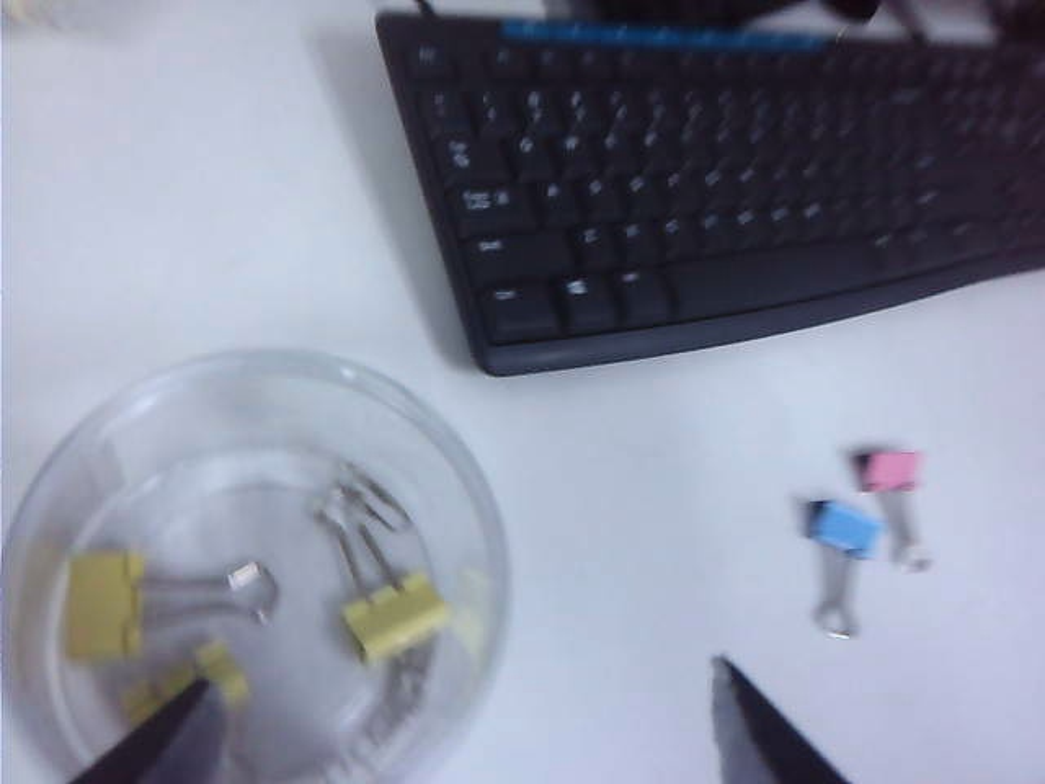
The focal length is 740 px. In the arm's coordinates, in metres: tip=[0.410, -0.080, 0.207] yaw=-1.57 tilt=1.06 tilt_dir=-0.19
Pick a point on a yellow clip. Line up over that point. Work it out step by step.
Yellow clip: pixel (103, 596)
Where the gripper would land: (345, 755)
Gap right in the image ≈ -0.067 m
Gap up in the image ≈ 0.034 m
Image right, in the arm's axes = (cos(yaw), sin(yaw)) = (cos(-1.57), sin(-1.57)) = (0.001, -1.000)
Image up, in the arm's axes = (-sin(yaw), cos(yaw)) = (1.000, 0.001)
Move = gap right × image right + gap up × image up = -0.067 × (0.001, -1.000) + 0.034 × (1.000, 0.001) = (0.034, 0.067) m
Goal = tip + move = (0.410, -0.080) + (0.034, 0.067) = (0.444, -0.013) m
Distance to move = √(0.034² + 0.067²) = 0.075 m
Already lined up (within 0.02 m)? 0.075 ≥ 0.02, so no
